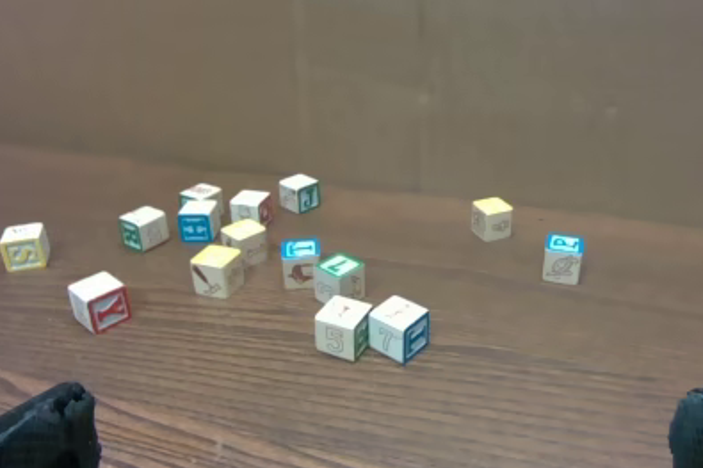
1. Picture this frame reflected across its horizontal center line. On which side of the white printed cube at pixel (340, 319), left or right, does the butterfly cube at pixel (100, 296) land?
left
2. Approaching the butterfly cube at pixel (100, 296) to sweep it over to the white printed cube at pixel (340, 319): come at it from the left or right, in camera terms?
left
